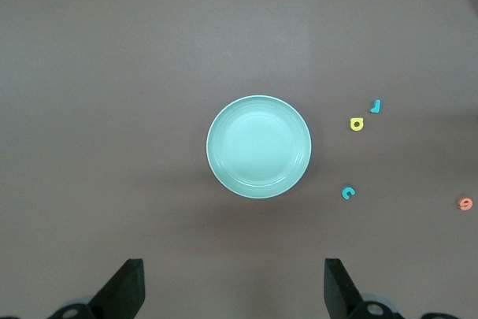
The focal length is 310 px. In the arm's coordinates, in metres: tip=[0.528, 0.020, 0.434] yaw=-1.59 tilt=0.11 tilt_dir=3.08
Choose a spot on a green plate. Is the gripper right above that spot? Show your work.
Green plate: pixel (257, 140)
Going straight down, the gripper lands at: (250, 138)
Gap right in the image ≈ 0.015 m
Gap up in the image ≈ -0.005 m
Image right, in the arm's axes = (cos(yaw), sin(yaw)) = (cos(-1.59), sin(-1.59)) = (-0.019, -1.000)
Image up, in the arm's axes = (-sin(yaw), cos(yaw)) = (1.000, -0.019)
Move = gap right * image right + gap up * image up = 0.015 * (-0.019, -1.000) + (-0.005) * (1.000, -0.019) = (-0.005, -0.015) m
New position = tip + move = (0.528, 0.020) + (-0.005, -0.015) = (0.523, 0.005) m
Distance to move = sqrt((-0.005)^2 + (-0.015)^2) = 0.016 m
Lined up (within 0.02 m)? 0.016 < 0.02, so yes
